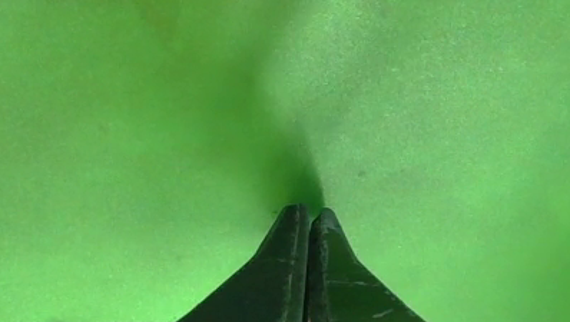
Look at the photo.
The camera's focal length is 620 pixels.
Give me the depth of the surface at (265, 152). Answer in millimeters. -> around 142 mm
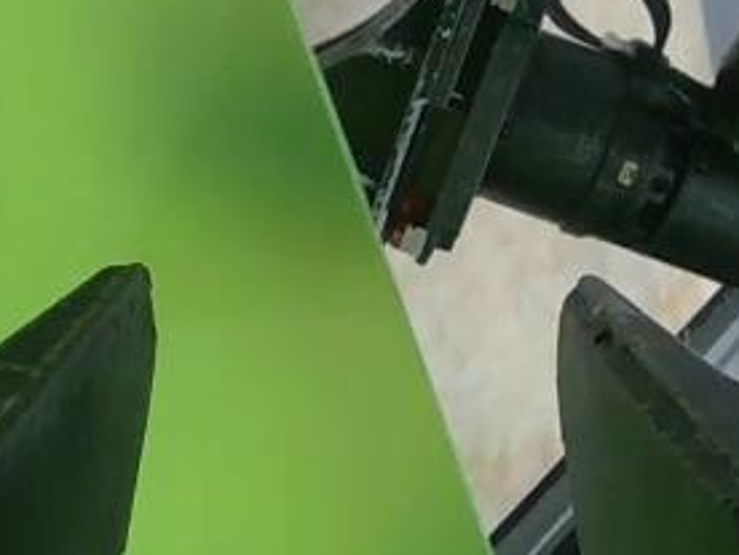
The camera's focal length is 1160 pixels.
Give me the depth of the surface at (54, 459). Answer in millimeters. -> around 105 mm
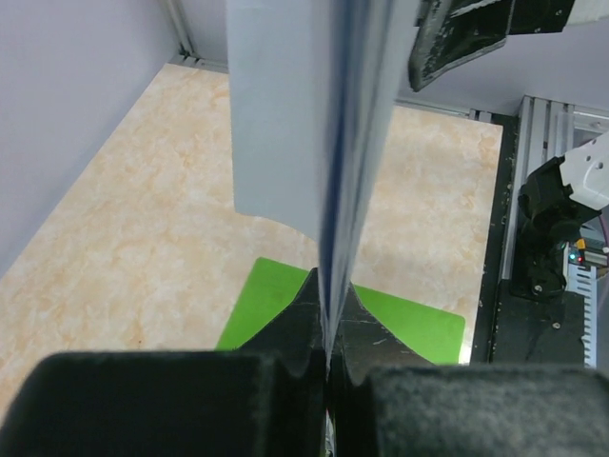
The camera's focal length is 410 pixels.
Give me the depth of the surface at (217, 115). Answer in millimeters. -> around 804 mm
